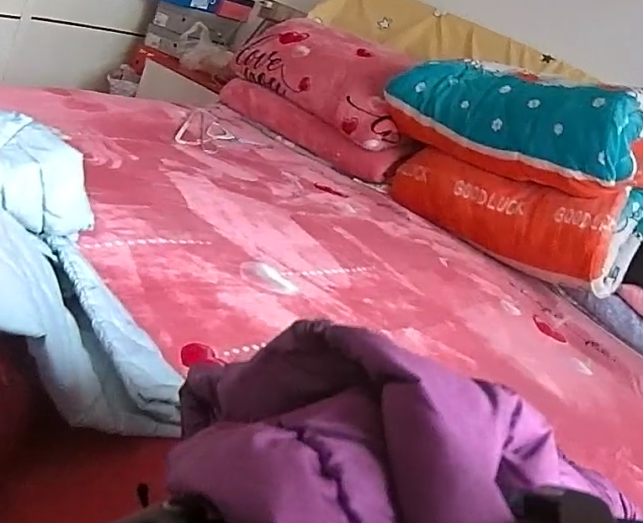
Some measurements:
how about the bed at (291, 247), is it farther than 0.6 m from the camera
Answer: Yes.
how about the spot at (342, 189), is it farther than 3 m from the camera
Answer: No.
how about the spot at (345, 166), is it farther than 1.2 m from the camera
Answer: Yes.
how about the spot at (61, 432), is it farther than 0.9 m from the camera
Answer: No.
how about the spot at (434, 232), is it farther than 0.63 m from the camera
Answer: Yes.
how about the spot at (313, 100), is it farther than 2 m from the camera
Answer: No.
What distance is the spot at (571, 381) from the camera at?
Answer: About 0.97 m.
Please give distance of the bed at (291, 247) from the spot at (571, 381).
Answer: About 0.51 m.
